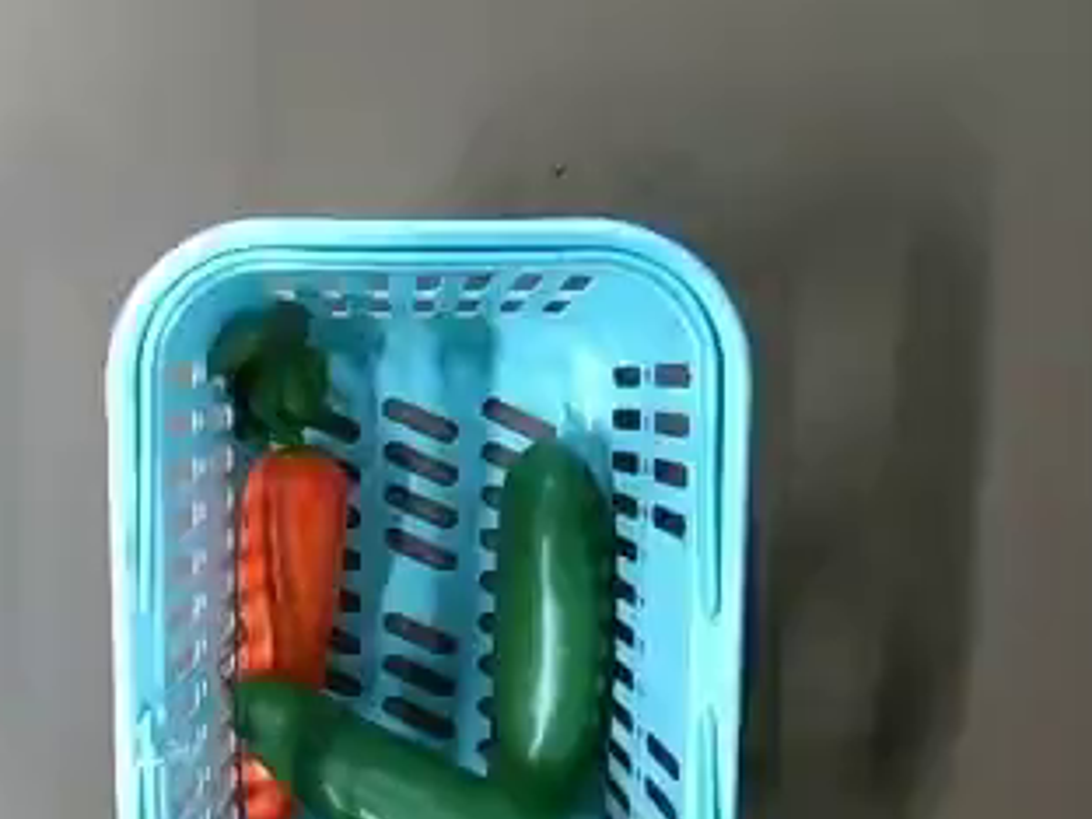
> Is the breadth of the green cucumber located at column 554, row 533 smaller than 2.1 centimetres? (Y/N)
N.
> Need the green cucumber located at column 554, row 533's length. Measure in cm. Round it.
14 centimetres.
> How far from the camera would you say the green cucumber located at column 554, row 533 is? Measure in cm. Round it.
54 centimetres.
